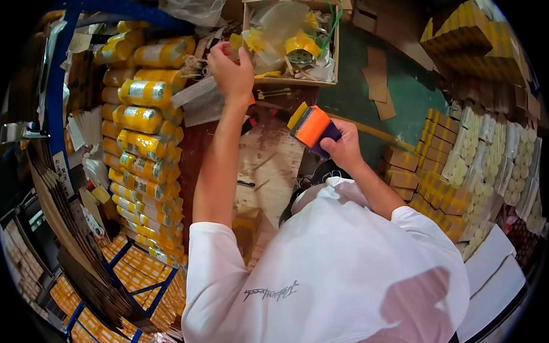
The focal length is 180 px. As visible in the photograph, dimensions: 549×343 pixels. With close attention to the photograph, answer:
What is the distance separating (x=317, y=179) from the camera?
2.227ft

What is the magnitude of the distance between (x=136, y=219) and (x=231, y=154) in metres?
1.012

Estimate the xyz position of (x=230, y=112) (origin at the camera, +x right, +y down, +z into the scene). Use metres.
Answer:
(-0.085, -0.114, 0.331)

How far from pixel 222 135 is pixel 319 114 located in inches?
7.07

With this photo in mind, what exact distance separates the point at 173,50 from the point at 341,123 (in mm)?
615

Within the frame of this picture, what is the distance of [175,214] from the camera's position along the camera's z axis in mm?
861

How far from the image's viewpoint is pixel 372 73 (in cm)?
114.8

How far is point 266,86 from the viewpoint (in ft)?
2.173

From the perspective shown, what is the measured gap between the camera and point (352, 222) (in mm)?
315

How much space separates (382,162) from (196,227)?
1.475 metres

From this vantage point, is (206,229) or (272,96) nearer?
(206,229)

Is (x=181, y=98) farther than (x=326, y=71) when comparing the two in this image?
Yes

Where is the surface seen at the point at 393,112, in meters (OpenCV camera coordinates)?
(0.985, -0.500, 1.235)

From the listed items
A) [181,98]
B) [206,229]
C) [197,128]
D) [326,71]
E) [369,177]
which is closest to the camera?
[206,229]

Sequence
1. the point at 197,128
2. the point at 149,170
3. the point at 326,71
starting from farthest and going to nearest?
the point at 197,128, the point at 149,170, the point at 326,71

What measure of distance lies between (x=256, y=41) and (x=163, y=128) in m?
0.478

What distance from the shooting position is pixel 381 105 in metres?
1.222

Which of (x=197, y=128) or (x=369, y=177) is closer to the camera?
(x=369, y=177)

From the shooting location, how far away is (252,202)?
0.883 metres

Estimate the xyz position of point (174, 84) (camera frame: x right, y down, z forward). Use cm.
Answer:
(-36.0, -31.6, 53.5)

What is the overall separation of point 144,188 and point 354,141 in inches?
30.85

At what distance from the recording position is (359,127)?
128.3 cm

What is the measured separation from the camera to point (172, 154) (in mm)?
714
